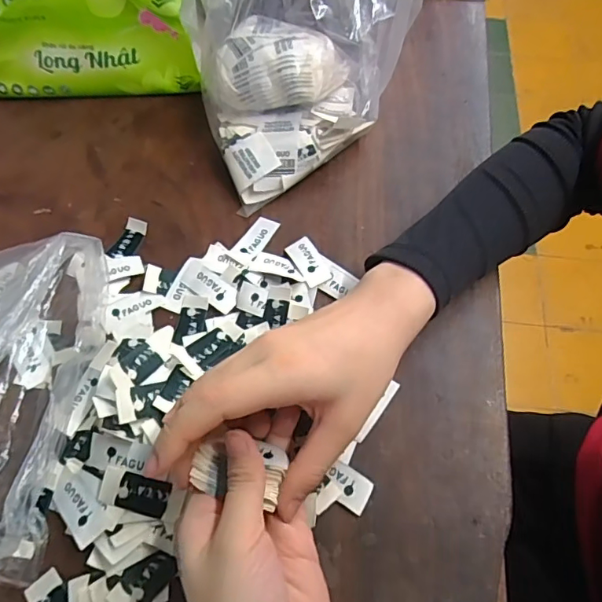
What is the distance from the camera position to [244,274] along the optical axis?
0.372 m

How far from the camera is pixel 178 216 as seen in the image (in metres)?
0.404

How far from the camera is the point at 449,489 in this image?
12.13 inches

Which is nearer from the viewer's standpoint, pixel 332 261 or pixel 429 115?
pixel 332 261

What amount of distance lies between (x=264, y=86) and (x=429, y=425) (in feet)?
0.924

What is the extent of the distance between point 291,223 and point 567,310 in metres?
0.999

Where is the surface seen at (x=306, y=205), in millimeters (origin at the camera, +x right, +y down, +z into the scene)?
(4, -77, 406)

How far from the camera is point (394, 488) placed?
1.009 feet

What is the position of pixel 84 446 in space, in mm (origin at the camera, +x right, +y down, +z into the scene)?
(-131, 88, 312)

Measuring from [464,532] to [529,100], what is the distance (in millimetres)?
1555

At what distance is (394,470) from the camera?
312mm

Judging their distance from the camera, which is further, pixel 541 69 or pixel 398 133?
pixel 541 69

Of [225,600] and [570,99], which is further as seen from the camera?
[570,99]

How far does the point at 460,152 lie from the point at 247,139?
0.605ft

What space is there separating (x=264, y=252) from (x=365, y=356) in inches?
5.46

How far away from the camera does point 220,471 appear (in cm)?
26.6

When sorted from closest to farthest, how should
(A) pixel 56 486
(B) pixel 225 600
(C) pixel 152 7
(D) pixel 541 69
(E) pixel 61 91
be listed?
(B) pixel 225 600 → (A) pixel 56 486 → (C) pixel 152 7 → (E) pixel 61 91 → (D) pixel 541 69

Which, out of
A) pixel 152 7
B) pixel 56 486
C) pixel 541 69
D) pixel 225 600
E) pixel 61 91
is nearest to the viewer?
pixel 225 600

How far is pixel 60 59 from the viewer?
0.428 meters

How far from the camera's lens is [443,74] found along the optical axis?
0.477 metres

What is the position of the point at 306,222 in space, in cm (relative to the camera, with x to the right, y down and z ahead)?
(0.4, -6.2, 39.7)

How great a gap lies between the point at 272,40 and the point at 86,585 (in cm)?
38.5

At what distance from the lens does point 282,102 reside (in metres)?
0.402
